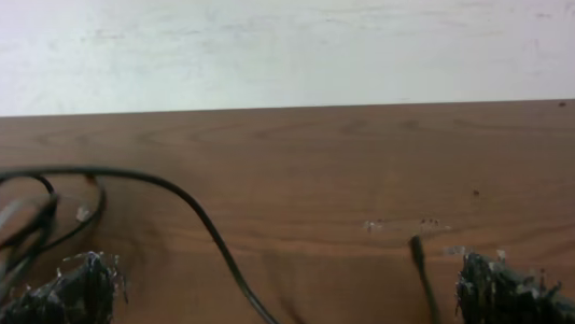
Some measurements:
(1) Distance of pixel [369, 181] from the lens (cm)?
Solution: ~41.2 cm
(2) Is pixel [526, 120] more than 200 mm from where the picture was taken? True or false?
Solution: True
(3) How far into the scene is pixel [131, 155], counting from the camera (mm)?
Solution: ~510 mm
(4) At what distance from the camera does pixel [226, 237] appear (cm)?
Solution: ~34.9 cm
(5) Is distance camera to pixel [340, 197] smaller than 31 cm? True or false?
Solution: False
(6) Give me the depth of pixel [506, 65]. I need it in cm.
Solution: ~52.3 cm
